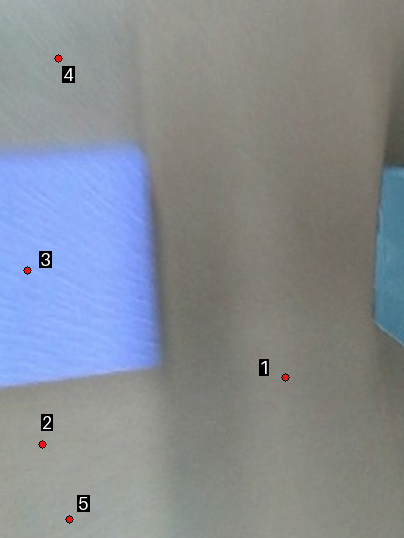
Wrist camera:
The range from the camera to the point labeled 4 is 0.234 m.
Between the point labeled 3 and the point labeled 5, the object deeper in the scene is the point labeled 5.
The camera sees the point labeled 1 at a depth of 0.274 m.
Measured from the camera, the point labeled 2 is 0.264 m away.
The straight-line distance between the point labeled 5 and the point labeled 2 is 0.030 m.
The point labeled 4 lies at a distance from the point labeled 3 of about 0.085 m.
